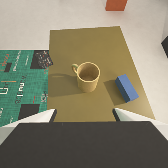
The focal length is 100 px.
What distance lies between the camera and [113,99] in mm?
369

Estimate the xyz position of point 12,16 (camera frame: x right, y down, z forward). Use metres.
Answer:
(-1.341, -1.268, 1.962)

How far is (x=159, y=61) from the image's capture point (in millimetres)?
1587

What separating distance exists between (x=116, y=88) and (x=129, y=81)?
5.1 centimetres

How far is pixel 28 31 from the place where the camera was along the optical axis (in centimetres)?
179.9

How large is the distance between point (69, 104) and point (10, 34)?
205.6cm

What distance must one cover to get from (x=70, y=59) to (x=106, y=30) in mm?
246

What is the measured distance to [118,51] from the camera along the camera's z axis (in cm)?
46.1

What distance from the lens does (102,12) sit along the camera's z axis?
2.073 meters

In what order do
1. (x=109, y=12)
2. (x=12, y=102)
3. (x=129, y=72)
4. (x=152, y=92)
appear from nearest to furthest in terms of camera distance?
(x=12, y=102), (x=129, y=72), (x=152, y=92), (x=109, y=12)

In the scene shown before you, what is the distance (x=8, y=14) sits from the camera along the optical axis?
1.986 m

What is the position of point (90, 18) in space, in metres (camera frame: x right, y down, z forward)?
(0.117, -1.249, 1.986)

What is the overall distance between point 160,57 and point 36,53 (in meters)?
1.855

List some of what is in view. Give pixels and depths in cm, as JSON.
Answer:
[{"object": "mug", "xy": [87, 75], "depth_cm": 39.7}, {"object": "block", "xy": [126, 88], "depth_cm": 34.5}, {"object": "card", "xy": [44, 59], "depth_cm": 43.4}]

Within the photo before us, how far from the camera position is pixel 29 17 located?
6.423 feet

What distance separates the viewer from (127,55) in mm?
452

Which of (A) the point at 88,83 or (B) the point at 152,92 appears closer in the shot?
(A) the point at 88,83

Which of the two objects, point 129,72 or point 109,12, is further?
point 109,12
